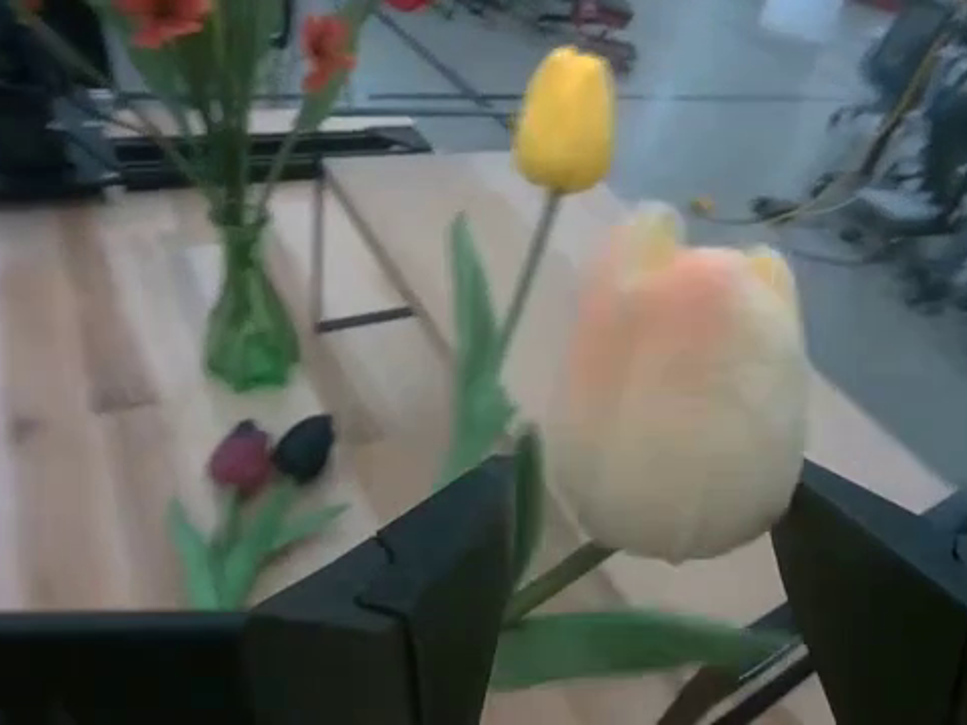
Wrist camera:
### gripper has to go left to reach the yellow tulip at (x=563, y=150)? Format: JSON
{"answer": true}

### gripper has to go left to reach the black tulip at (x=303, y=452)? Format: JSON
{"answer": true}

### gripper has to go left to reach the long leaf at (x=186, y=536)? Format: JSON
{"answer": true}

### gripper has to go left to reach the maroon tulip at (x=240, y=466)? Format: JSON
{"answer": true}

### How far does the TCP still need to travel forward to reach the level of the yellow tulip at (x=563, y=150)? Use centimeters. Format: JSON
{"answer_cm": 16.8}

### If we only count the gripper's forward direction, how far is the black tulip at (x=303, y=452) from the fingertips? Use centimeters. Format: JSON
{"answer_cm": 26.4}

